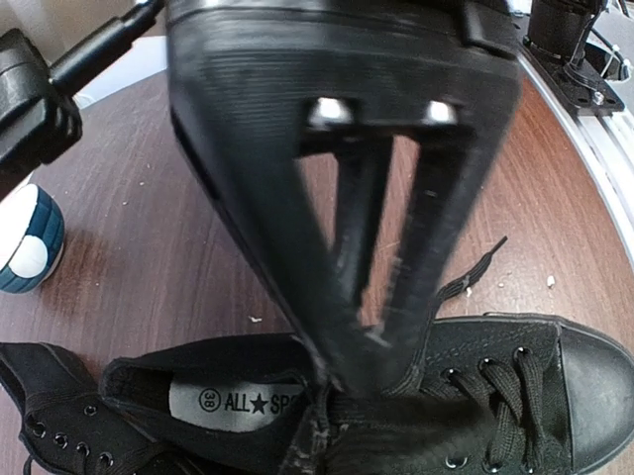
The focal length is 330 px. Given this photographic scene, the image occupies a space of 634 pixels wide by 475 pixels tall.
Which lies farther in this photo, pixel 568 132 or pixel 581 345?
pixel 568 132

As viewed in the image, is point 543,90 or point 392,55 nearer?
point 392,55

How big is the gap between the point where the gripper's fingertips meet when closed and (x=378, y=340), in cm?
3.9

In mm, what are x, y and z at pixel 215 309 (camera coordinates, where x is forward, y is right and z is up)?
(206, -71, -40)

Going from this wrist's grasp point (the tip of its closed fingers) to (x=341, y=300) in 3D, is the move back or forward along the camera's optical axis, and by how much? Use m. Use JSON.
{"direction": "back", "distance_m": 0.029}

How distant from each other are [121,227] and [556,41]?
44.9 centimetres

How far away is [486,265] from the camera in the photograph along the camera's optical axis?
181mm

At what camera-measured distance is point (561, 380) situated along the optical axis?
10.7 cm

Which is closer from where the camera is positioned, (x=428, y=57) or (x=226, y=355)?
(x=428, y=57)

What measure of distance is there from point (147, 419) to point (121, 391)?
17 mm

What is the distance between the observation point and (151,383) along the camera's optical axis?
0.461 ft

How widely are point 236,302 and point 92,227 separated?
201mm

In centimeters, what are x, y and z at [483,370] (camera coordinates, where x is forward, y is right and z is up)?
(11.9, 6.4, -5.0)

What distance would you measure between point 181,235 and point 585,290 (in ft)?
0.934

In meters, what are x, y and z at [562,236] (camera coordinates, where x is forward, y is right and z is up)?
(0.177, 0.152, 0.007)

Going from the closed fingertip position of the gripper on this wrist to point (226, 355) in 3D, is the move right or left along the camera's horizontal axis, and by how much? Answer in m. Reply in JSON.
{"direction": "left", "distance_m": 0.044}

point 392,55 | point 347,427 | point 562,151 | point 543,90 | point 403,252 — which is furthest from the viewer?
point 543,90

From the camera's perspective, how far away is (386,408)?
106 millimetres

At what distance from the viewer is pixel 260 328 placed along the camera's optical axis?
193 mm

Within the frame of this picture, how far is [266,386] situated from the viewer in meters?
0.156

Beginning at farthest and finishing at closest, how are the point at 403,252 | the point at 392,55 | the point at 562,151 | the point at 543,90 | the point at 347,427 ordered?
the point at 543,90 > the point at 562,151 > the point at 347,427 > the point at 403,252 > the point at 392,55

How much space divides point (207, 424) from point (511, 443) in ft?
0.467

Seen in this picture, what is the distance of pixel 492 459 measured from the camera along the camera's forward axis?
0.094 metres

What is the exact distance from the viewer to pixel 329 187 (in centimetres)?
24.1

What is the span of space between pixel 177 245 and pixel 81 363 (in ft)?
0.415

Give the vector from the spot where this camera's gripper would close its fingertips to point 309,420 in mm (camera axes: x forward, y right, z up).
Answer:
(8, -6, -5)

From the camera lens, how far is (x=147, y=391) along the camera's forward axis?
0.444 feet
